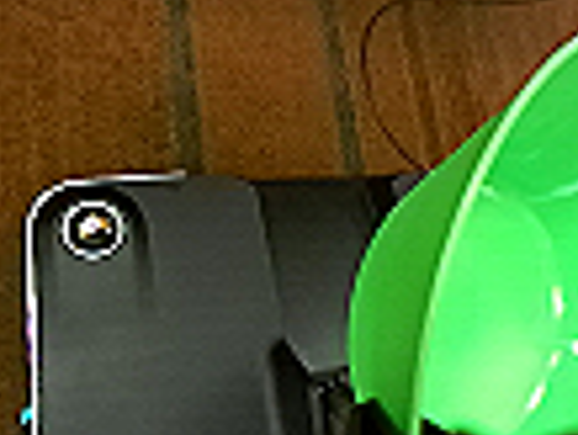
Q1. What distance is the green bowl located at (x=554, y=257) from the camera at? [inches] Return JSON.
A1. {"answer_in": 7.1}

Q2. The spot at pixel (x=129, y=315) and the brown wooden floor located at (x=18, y=98): which is further from the camera? Return JSON.
A2. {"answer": "brown wooden floor located at (x=18, y=98)"}

Q3. Is the spot at pixel (x=39, y=411) set back farther from the camera than the spot at pixel (x=257, y=23)? Return JSON.
A3. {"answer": false}

Q4. Let me know how far beyond the spot at pixel (x=384, y=320) the spot at pixel (x=495, y=320) sits along the viewing direction. [inches] Return JSON.
A4. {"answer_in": 1.3}

